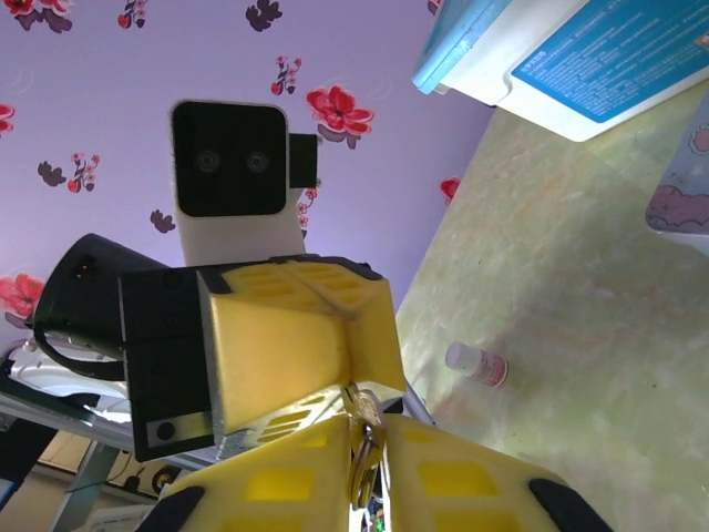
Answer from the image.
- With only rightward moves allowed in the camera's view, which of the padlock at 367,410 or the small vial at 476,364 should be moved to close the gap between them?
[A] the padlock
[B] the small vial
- [A]
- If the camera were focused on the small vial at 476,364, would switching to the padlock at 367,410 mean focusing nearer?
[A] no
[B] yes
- [B]
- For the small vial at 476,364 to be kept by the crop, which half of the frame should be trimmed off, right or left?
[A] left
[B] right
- [A]
